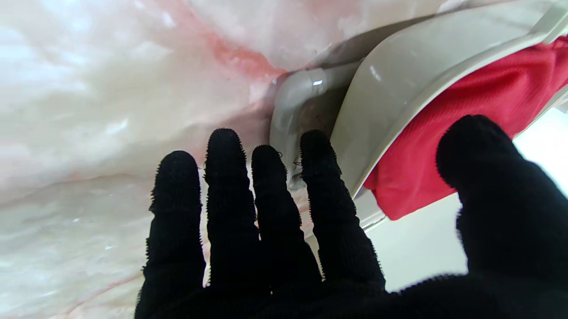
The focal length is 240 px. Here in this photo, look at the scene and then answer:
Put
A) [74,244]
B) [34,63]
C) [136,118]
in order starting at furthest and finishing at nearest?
[74,244]
[136,118]
[34,63]

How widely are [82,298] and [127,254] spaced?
0.082m

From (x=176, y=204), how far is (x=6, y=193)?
0.102 m

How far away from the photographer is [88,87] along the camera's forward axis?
0.103 metres

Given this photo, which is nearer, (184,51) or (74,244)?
(184,51)

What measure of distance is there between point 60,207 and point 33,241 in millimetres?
37

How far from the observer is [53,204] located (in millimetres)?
138

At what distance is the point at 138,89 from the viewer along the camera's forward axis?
11.3 centimetres

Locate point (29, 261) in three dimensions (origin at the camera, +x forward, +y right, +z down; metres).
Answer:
(0.164, -0.177, 0.070)

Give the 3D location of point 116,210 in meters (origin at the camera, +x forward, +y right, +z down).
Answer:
(0.167, -0.118, 0.036)

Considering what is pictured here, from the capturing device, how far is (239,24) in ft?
0.369

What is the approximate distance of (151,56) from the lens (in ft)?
0.346

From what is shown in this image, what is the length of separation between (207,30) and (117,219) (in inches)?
5.85

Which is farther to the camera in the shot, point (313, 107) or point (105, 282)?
point (105, 282)

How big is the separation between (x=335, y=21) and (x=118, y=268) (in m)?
0.274

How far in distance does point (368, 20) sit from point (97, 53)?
141mm

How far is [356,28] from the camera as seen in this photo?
0.477 ft

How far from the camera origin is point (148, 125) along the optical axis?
129 millimetres

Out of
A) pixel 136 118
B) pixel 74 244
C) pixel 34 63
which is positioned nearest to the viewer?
pixel 34 63

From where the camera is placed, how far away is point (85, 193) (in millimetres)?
144

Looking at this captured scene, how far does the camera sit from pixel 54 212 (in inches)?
5.61

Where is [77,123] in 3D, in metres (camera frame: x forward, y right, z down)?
(0.112, -0.097, -0.017)
